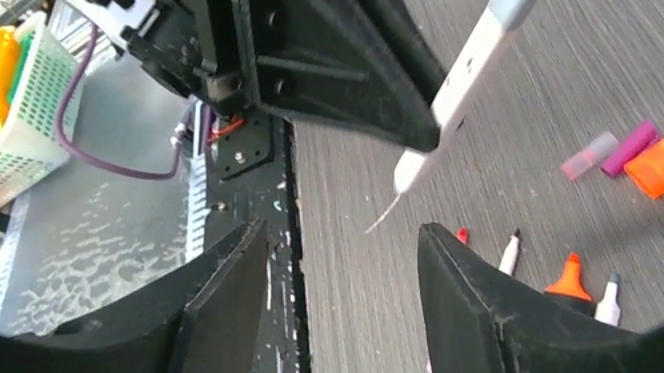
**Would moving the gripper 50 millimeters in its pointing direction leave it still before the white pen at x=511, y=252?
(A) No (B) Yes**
B

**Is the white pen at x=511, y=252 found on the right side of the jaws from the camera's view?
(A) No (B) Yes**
B

